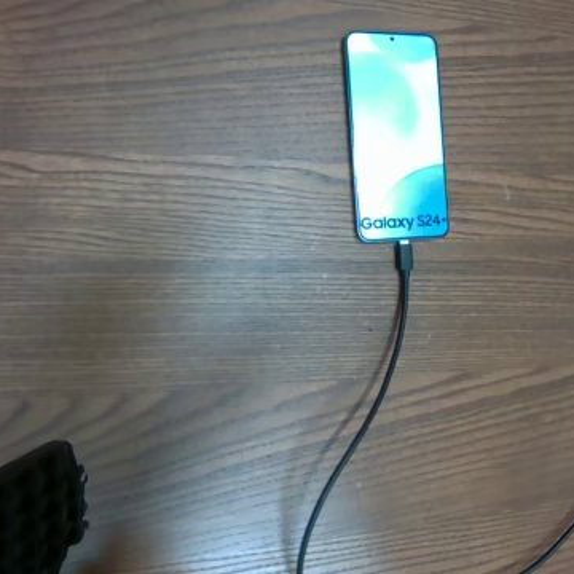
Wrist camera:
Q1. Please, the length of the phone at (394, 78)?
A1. 15.5 centimeters.

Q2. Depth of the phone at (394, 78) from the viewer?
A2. 39.3 centimeters.

